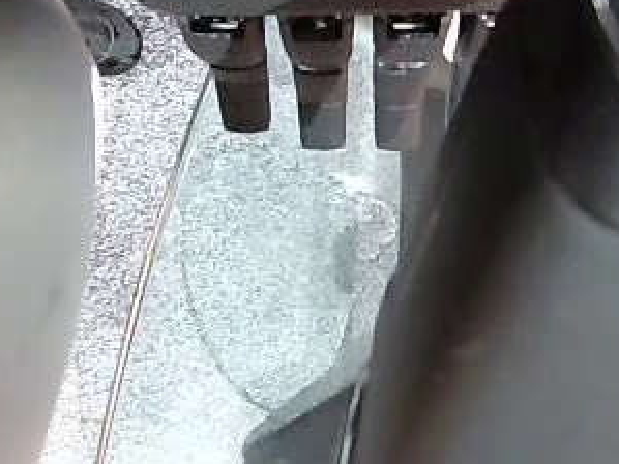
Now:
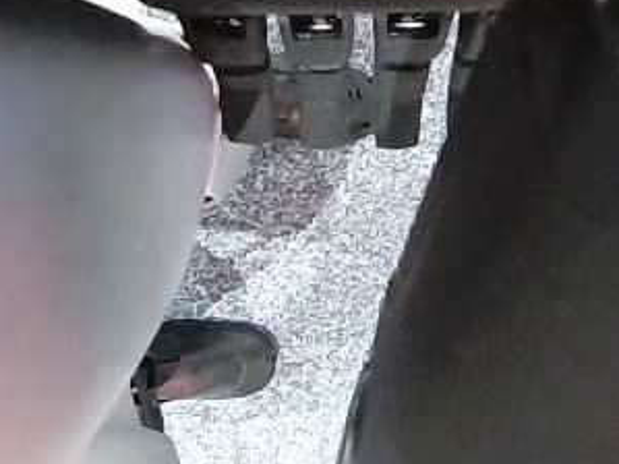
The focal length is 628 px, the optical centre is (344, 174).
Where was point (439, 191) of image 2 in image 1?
on the gripper
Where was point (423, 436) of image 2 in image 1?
on the gripper
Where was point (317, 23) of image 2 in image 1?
on the gripper
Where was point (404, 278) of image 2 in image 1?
on the gripper
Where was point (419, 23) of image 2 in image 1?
on the gripper
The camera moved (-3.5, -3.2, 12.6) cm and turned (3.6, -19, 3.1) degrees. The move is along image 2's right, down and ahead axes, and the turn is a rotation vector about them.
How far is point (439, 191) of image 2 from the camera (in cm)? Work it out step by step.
Same point in image 1: it moves with the camera, so can't triangulate
Depth by eye ≈ 7.2 cm
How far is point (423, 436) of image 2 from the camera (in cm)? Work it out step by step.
Same point in image 1: it moves with the camera, so can't triangulate
Depth by eye ≈ 7.7 cm
